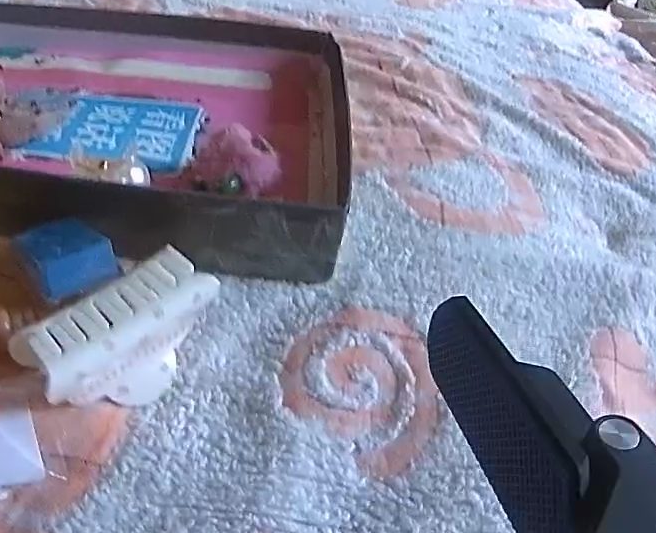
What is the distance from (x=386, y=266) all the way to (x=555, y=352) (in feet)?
0.287

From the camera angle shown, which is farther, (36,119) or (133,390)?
(36,119)

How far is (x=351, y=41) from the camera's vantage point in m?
0.508

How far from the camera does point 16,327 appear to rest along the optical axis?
0.692 feet

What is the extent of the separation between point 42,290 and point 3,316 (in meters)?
0.021

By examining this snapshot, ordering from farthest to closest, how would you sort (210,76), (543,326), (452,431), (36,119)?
(210,76) → (36,119) → (543,326) → (452,431)

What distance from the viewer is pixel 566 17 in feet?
2.271

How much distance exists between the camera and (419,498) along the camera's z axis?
198 mm

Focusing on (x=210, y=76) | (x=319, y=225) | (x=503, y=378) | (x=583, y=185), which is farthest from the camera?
(x=210, y=76)

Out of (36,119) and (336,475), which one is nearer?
(336,475)

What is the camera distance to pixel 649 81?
0.556 metres

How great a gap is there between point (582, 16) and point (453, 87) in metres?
0.377

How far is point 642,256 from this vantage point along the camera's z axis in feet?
1.047

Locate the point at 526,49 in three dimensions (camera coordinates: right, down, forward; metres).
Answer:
(0.212, -0.208, 0.583)

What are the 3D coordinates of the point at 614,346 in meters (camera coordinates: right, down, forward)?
(0.134, 0.042, 0.262)

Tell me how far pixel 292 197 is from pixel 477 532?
19.1 cm

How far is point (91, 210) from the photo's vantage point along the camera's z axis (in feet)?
0.788

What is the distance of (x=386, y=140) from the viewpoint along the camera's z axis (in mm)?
374

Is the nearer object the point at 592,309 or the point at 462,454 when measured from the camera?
the point at 462,454

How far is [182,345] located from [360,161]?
0.167 meters

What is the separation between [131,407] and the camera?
0.210m

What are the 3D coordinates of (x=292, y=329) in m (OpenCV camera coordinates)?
(-0.014, 0.025, 0.248)

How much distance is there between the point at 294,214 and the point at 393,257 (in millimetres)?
64
